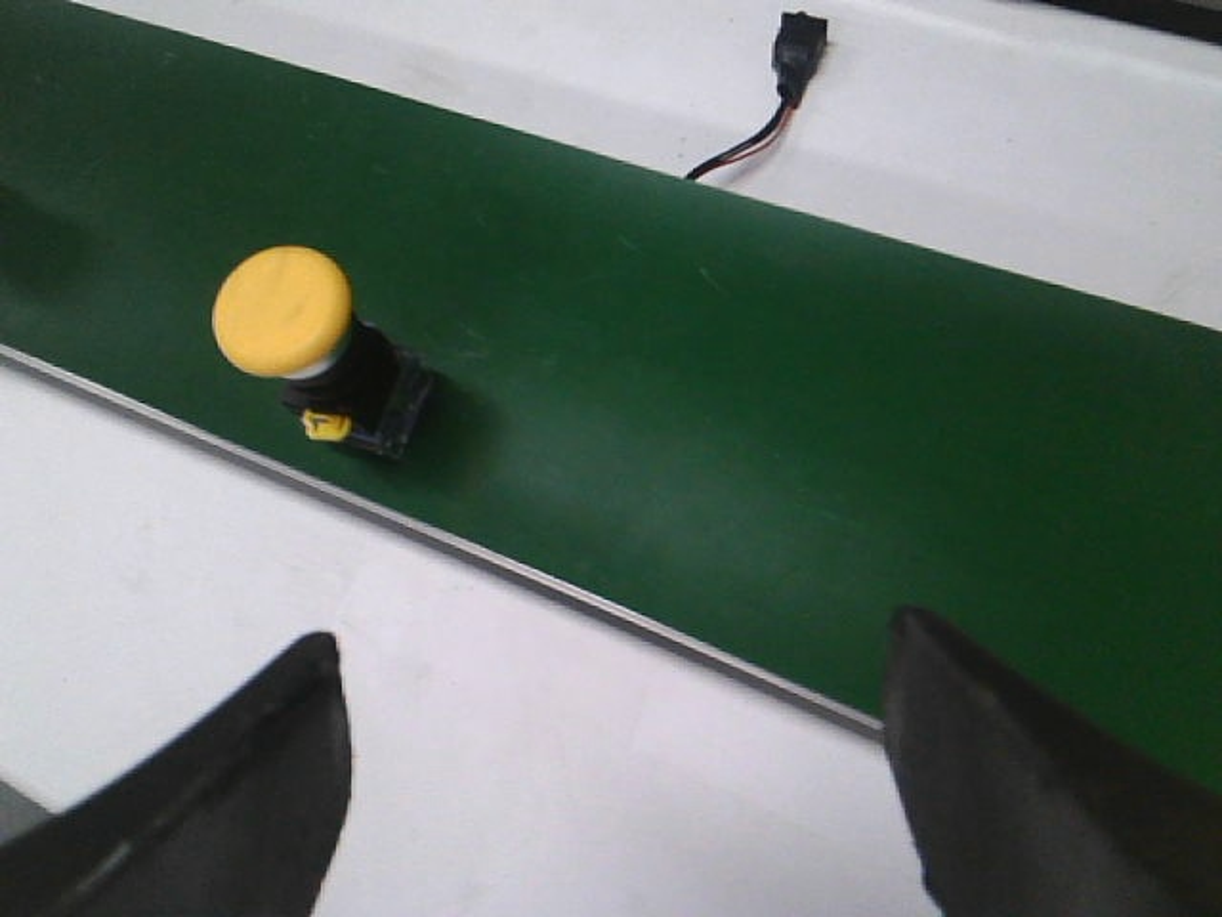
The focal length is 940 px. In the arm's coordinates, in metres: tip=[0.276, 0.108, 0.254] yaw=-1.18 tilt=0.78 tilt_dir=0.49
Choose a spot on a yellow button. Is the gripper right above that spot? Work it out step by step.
Yellow button: pixel (281, 314)
Going straight down, the gripper lands at: (694, 799)
Offset right in the image ≈ -0.100 m
Offset up in the image ≈ 0.116 m
Image right, in the arm's axes = (cos(yaw), sin(yaw)) = (cos(-1.18), sin(-1.18)) = (0.381, -0.925)
Image up, in the arm's axes = (-sin(yaw), cos(yaw)) = (0.925, 0.381)
Move = offset right × image right + offset up × image up = -0.100 × (0.381, -0.925) + 0.116 × (0.925, 0.381) = (0.069, 0.137) m
Goal = tip + move = (0.276, 0.108) + (0.069, 0.137) = (0.345, 0.245) m
Length of the move = √(0.069² + 0.137²) = 0.153 m
Lined up (within 0.02 m)? 0.153 ≥ 0.02, so no
